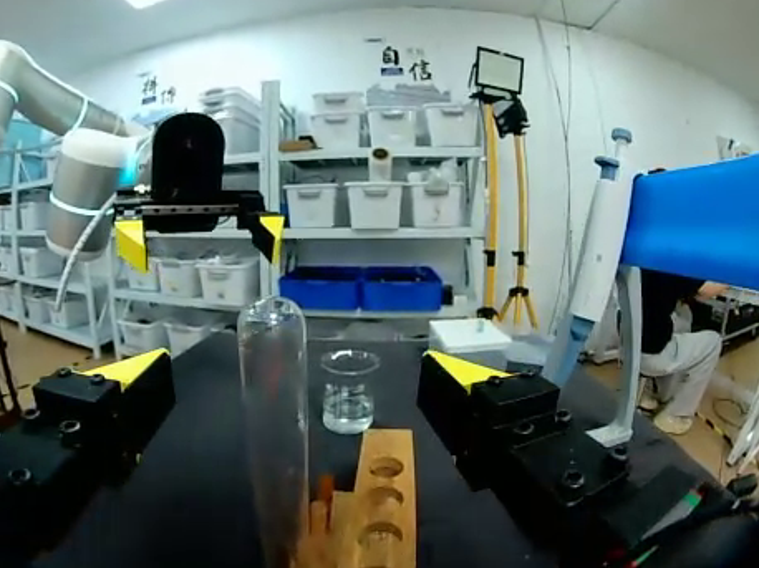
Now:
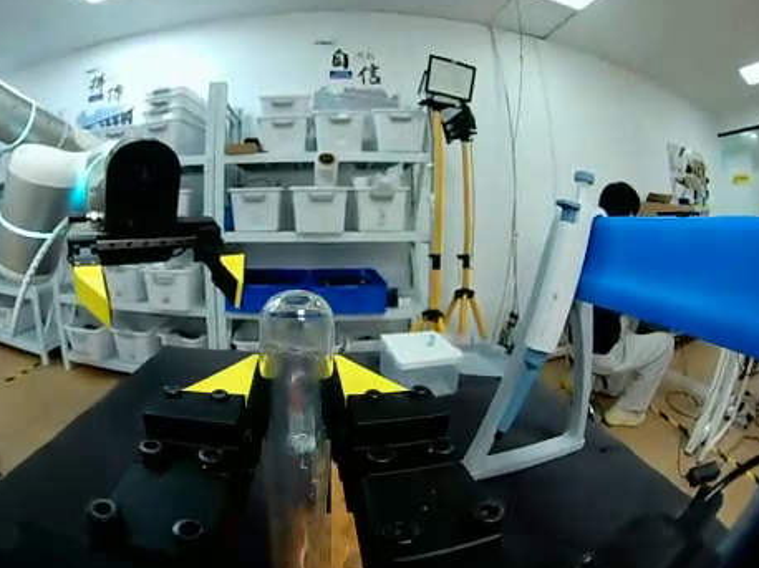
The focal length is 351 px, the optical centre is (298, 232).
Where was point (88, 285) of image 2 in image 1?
[129, 239]
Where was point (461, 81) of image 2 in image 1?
[510, 73]
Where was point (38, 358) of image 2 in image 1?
[91, 351]
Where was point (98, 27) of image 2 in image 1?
[147, 31]
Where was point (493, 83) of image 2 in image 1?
[542, 76]
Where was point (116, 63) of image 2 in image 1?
[168, 66]
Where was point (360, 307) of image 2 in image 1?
[415, 304]
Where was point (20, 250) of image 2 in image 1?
[69, 227]
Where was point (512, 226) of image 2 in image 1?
[567, 222]
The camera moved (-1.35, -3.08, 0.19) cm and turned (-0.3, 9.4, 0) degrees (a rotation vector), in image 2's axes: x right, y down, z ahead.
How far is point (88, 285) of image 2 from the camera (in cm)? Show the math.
Same point in image 1: (129, 239)
Lens distortion: too large to triangulate
Depth by eye ≈ 18.3 cm
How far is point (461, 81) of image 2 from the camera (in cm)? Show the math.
Same point in image 1: (510, 73)
Lens distortion: too large to triangulate
Depth by eye ≈ 151.9 cm
